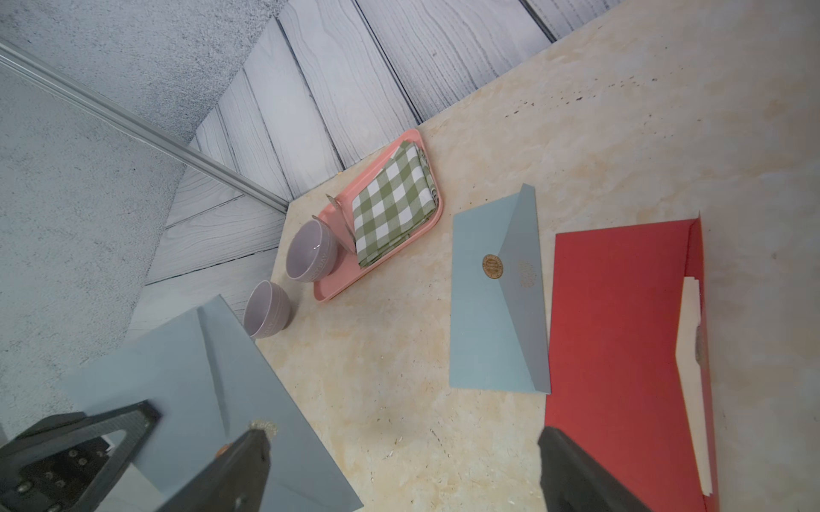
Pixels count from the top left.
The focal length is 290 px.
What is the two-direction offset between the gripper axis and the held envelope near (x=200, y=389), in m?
left: 0.141, down: 0.068
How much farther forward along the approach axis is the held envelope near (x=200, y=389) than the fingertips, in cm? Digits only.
7.9
